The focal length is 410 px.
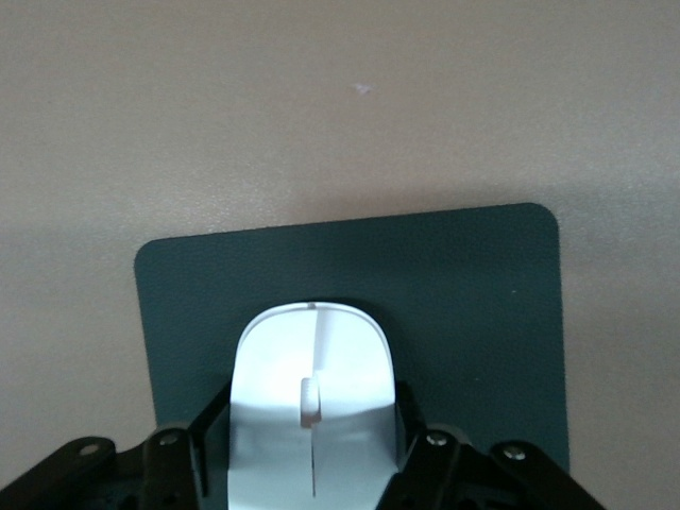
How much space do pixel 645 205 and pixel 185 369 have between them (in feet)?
0.618

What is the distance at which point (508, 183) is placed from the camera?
0.154 m

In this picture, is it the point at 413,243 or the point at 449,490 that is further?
the point at 413,243

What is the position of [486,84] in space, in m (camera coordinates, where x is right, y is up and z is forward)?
(0.053, 0.065, 0.151)

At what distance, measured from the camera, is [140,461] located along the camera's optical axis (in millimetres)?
110

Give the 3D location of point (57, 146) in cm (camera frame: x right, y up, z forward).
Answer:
(-11.2, 4.5, 16.0)

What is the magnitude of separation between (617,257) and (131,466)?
6.93 inches

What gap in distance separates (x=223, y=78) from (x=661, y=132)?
0.164 metres

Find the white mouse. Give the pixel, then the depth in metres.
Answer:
(315, 360), 0.145 metres

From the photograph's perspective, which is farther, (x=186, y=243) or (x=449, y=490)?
(x=186, y=243)

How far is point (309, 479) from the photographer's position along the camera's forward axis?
14.3 cm

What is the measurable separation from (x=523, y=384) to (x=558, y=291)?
0.038m

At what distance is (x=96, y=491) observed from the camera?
0.325 ft

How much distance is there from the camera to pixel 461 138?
15.3cm

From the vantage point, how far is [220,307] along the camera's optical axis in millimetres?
162

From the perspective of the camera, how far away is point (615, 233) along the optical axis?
154mm

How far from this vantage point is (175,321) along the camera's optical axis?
0.537 feet
